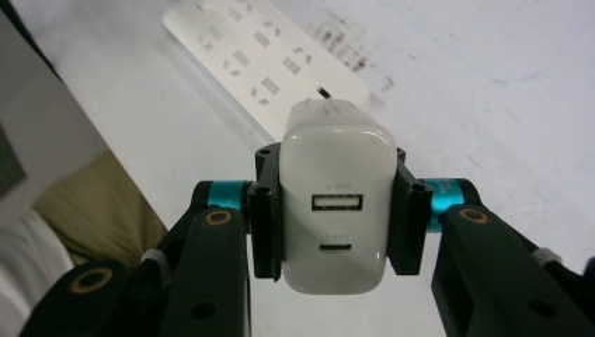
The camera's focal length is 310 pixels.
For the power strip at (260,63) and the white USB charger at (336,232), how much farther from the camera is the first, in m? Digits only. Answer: 0.181
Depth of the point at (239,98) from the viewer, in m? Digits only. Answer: 0.269
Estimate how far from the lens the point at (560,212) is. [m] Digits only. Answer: 0.224
